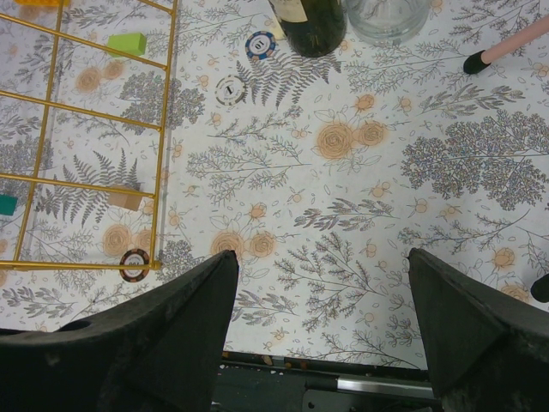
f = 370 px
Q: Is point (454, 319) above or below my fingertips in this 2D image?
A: below
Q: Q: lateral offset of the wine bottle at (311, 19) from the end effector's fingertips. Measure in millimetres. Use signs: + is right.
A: -13
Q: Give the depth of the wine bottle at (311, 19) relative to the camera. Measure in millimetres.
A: 383
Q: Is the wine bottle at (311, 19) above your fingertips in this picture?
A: yes
